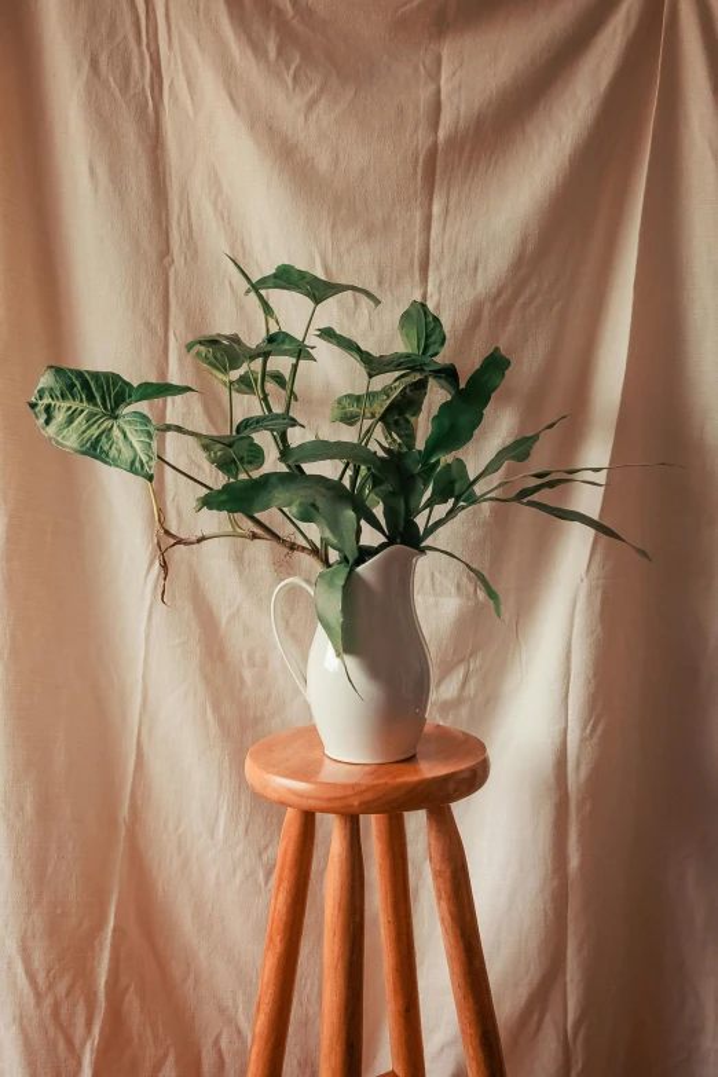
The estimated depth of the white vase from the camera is 5 ft.
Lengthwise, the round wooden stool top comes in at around 1 ft.
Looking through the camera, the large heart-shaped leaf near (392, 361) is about 5 ft away.
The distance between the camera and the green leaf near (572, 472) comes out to 5 ft.
